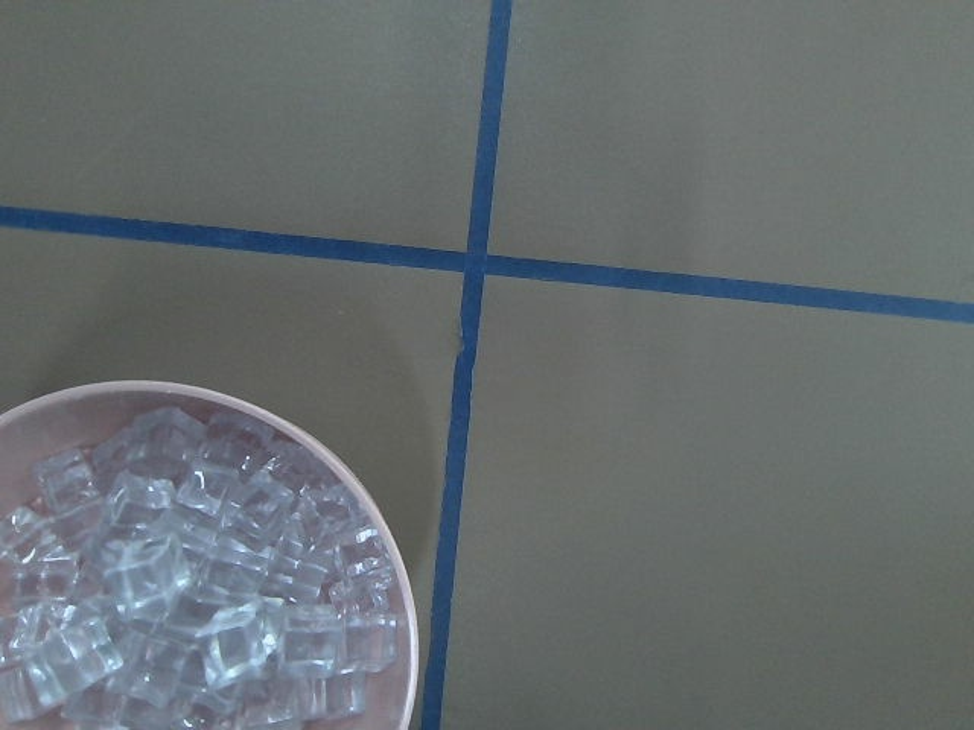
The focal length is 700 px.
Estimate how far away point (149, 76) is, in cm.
34.3
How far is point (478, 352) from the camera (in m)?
0.353
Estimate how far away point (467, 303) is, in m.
0.353
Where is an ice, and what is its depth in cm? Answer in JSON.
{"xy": [312, 637], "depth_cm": 29.2}
